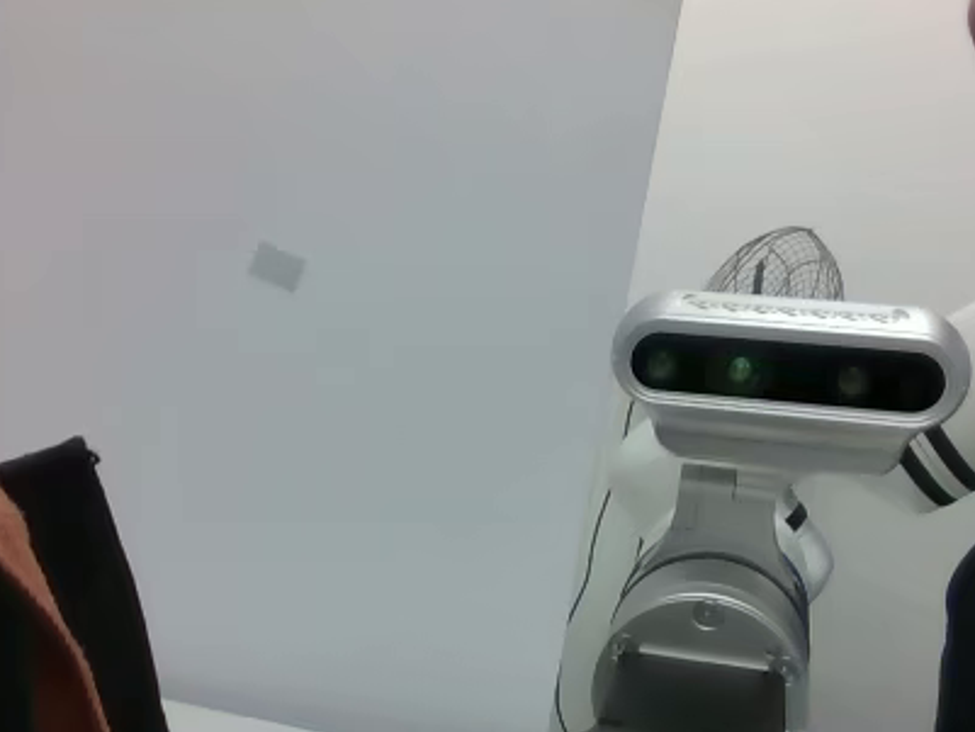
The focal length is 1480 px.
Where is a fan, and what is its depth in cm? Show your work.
Location: (786, 261)
Edges: (730, 257), (837, 265)
Apparent size = √((837 - 730)² + (265 - 257)²) = 107 px
True size ≈ 13.4 cm
Depth = focal length × true size / apparent size = 1480 × 13.4 / 107 = 185.3 cm
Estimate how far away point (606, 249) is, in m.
0.845
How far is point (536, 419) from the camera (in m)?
0.865
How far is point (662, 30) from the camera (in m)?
0.822
